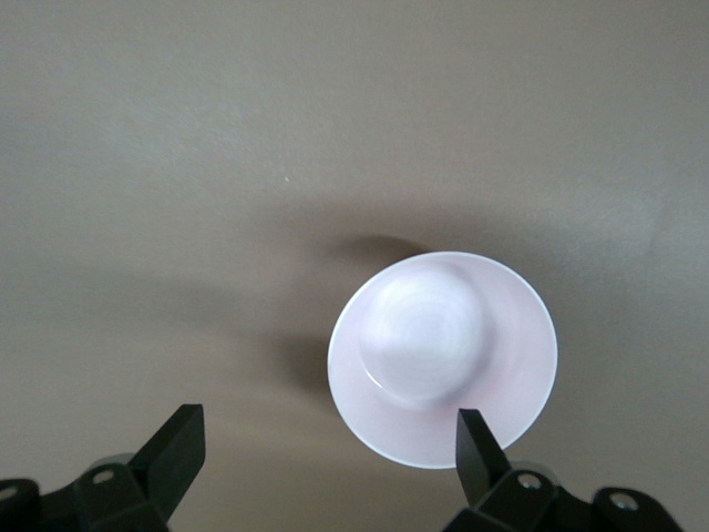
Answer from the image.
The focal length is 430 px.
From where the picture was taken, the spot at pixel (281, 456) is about 277 millimeters away.
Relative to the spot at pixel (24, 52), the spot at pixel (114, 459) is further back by 37 millimeters.
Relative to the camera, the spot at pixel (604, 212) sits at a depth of 259 millimeters.
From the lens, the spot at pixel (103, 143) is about 243 millimeters away.
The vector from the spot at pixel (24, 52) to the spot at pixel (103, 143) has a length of 60 millimeters.
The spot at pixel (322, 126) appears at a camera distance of 245 millimeters.
